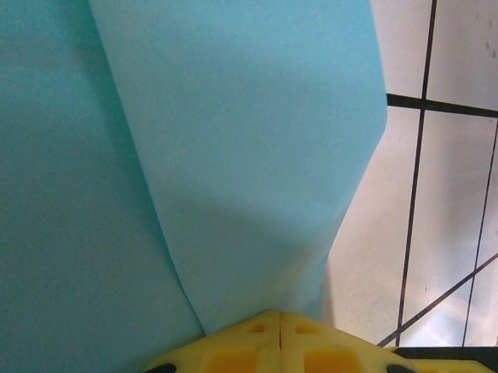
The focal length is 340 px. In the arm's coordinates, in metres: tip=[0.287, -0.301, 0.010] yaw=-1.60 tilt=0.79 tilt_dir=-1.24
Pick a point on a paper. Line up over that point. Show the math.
Paper: at (255, 153)
Spot straight below the gripper: (272, 326)
Gap right in the picture ≈ -0.007 m
Gap up in the picture ≈ 0.048 m
Picture right, in the arm's axes = (cos(yaw), sin(yaw)) = (cos(-1.60), sin(-1.60)) = (-0.029, -1.000)
Picture up, in the arm's axes = (-sin(yaw), cos(yaw)) = (1.000, -0.029)
Move = gap right × picture right + gap up × picture up = -0.007 × (-0.029, -1.000) + 0.048 × (1.000, -0.029) = (0.048, 0.006) m
Target = tip + move = (0.287, -0.301) + (0.048, 0.006) = (0.335, -0.295) m
Distance to move = √(0.048² + 0.006²) = 0.048 m
Lined up to begin with (within 0.02 m)? 0.048 ≥ 0.02, so no
